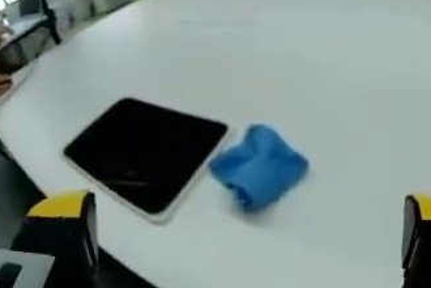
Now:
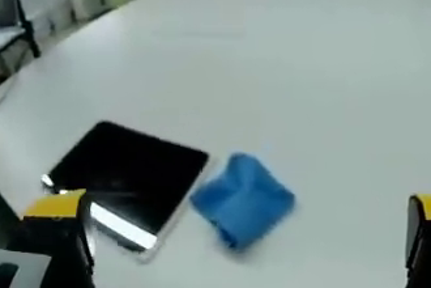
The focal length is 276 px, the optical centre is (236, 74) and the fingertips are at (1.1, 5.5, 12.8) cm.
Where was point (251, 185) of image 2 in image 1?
[267, 152]
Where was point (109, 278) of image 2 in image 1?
[122, 238]
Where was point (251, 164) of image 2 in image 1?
[268, 134]
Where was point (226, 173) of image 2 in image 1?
[244, 142]
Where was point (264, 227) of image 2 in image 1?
[279, 192]
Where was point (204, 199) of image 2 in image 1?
[221, 165]
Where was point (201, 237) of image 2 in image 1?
[217, 201]
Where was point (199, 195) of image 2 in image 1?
[216, 161]
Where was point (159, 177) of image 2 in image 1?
[179, 146]
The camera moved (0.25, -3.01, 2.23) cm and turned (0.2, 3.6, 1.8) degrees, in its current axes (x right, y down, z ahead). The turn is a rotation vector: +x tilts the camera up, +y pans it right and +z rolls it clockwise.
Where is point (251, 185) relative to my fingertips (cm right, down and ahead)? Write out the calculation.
Same point in image 1: (267, 152)
Lens distortion: too large to triangulate
Estimated depth ≈ 27.3 cm
Right of the camera ≈ 1.5 cm
Down from the camera ≈ 11.6 cm
From the fingertips = (right, down, depth) - fingertips = (1.5, 11.6, 27.3) - (1.1, 5.5, 12.8) = (0.4, 6.1, 14.5) cm
Would closing now pinch that exact spot? no
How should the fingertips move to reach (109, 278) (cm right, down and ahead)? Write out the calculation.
Same point in image 1: (122, 238)
Lens distortion: too large to triangulate
Estimated depth ≈ 20.0 cm
Right of the camera ≈ -12.9 cm
Down from the camera ≈ 20.6 cm
From the fingertips = (right, down, depth) - fingertips = (-12.9, 20.6, 20.0) - (1.1, 5.5, 12.8) = (-14.0, 15.1, 7.2) cm
Would closing now pinch that exact spot? no
